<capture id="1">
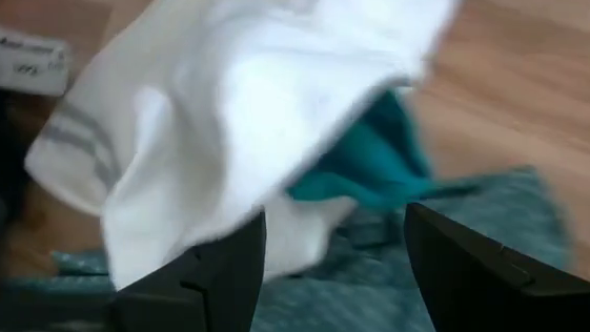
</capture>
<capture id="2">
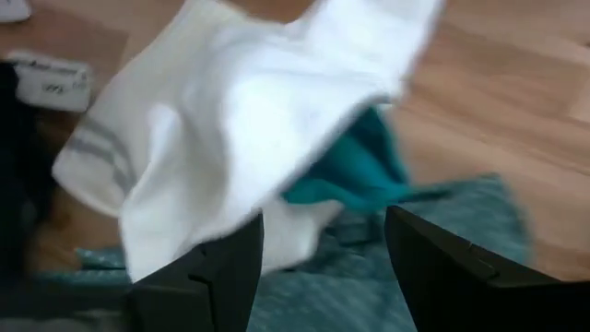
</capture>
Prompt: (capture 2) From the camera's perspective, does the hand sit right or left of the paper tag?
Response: right

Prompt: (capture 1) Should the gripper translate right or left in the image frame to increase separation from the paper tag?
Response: right

